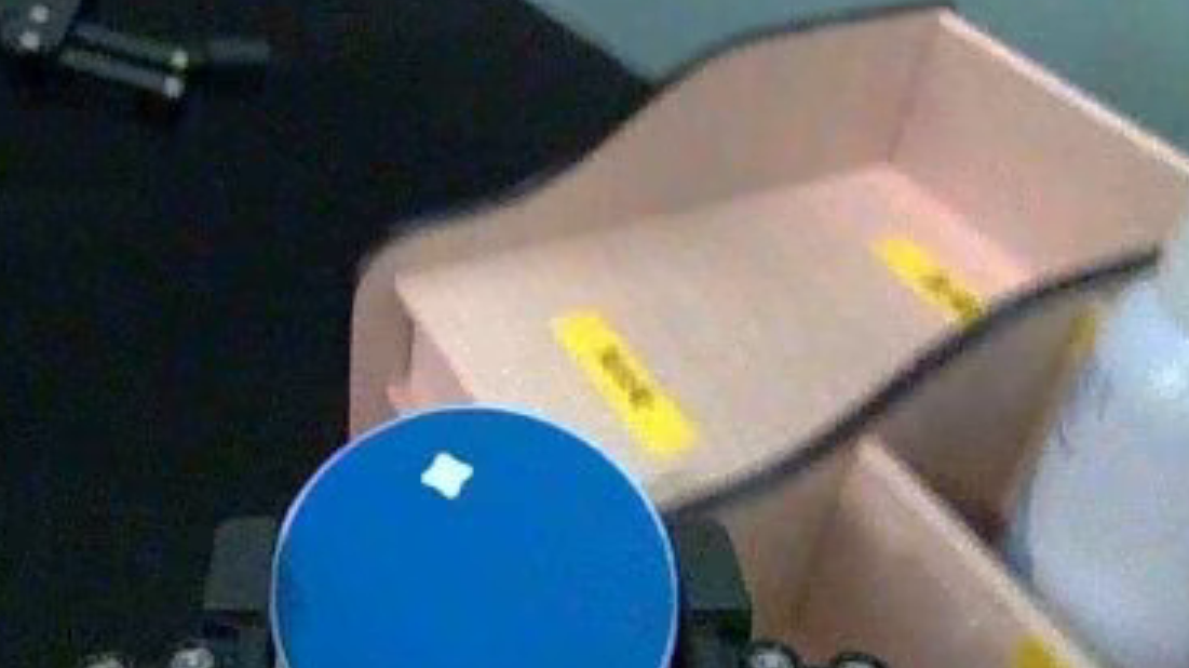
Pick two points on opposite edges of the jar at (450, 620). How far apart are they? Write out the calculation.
Physical span ~ 4.5 cm
Edge pixels: (273, 620), (675, 620)
Apparent span = 675 - 273 = 402 px
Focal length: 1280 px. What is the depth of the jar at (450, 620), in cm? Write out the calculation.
Depth = focal length * physical span / apparent span = 1280 * 4.5 / 402 = 14.3 cm
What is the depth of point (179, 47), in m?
0.375
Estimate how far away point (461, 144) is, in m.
0.556
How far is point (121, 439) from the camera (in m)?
0.400
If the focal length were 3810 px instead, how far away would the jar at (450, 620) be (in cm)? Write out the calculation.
Depth = focal length * physical span / apparent span = 3810 * 4.5 / 402 = 42.6 cm
